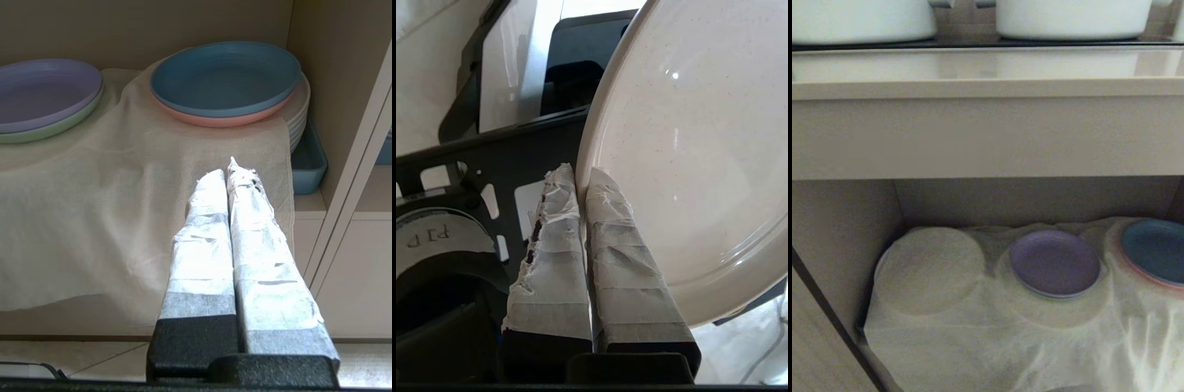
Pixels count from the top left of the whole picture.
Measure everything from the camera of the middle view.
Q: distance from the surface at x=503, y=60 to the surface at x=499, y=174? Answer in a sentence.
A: The straight-line distance between the surface at x=503, y=60 and the surface at x=499, y=174 is 23.9 centimeters.
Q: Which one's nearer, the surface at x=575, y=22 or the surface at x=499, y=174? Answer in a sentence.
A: Comparing how far the surface at x=575, y=22 and the surface at x=499, y=174 are from the camera, the nearer is the surface at x=499, y=174.
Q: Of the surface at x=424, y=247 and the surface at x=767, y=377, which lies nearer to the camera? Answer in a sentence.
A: Between the surface at x=424, y=247 and the surface at x=767, y=377, the one more in the foreground is the surface at x=424, y=247.
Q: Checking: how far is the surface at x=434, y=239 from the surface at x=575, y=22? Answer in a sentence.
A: The 3D distance between the surface at x=434, y=239 and the surface at x=575, y=22 comes to 37.2 centimeters.
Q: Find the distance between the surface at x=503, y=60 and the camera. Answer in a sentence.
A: The surface at x=503, y=60 is at a depth of 44.7 centimeters.
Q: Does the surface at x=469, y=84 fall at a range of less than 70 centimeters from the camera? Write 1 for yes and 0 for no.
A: 1
